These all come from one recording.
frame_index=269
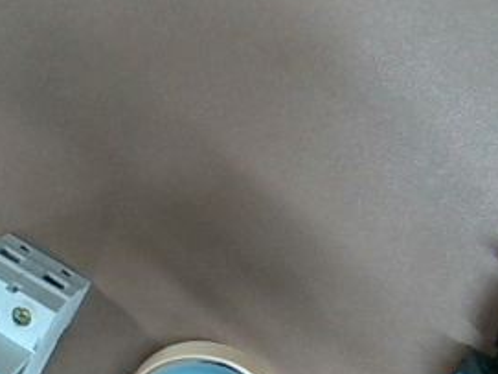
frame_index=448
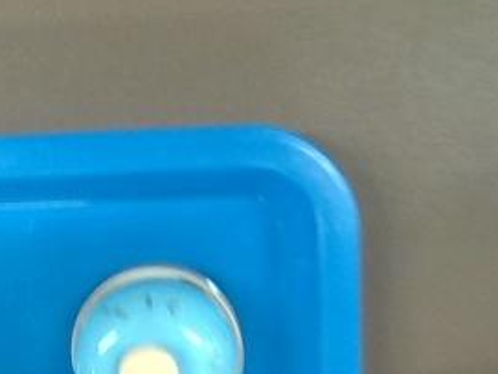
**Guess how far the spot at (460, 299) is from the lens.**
That's 279mm.

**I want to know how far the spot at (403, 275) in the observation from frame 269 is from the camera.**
Roughly 247mm.

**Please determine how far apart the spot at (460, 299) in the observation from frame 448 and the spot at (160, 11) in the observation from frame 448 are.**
Around 158mm.

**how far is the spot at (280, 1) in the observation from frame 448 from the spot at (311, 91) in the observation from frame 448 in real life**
I get 35mm.

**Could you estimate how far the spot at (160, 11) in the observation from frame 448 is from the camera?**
That's 274mm.

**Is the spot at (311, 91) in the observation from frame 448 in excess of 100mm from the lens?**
yes

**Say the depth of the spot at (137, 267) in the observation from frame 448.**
Approximately 268mm.

